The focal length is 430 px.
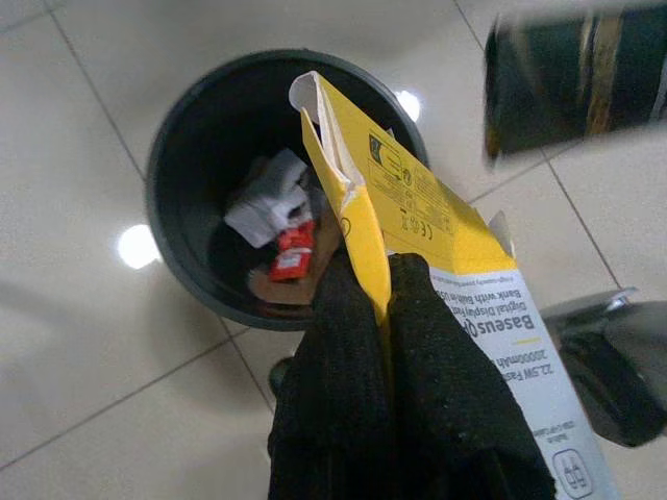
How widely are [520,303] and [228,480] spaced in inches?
23.73

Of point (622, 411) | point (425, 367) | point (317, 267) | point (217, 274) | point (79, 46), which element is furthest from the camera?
point (79, 46)

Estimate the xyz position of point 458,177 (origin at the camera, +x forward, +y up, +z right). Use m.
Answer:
(0.662, 0.111, 0.189)

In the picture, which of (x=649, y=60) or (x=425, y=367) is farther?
(x=649, y=60)

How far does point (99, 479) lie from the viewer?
1.958 feet

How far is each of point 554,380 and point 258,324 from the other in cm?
27.2

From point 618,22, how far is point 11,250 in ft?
2.394

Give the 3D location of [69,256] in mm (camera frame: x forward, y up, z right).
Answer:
(603, -13, -387)

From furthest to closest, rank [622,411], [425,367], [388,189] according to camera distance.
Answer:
1. [622,411]
2. [388,189]
3. [425,367]

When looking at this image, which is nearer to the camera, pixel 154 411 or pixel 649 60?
pixel 649 60

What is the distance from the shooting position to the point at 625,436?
29.3cm

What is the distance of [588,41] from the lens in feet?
0.370

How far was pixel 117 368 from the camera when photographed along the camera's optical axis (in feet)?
1.977

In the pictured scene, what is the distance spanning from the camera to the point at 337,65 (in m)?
0.373

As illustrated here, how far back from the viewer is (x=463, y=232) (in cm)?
16.0

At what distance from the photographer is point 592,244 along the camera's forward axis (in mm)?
674

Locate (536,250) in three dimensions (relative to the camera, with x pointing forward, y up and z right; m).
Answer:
(0.666, -0.004, 0.315)

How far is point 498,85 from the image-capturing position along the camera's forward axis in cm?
11.8

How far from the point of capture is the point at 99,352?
602mm

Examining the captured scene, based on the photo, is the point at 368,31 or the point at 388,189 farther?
the point at 368,31

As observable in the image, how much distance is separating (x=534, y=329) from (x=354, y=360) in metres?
0.095

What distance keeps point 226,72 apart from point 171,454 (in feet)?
1.742
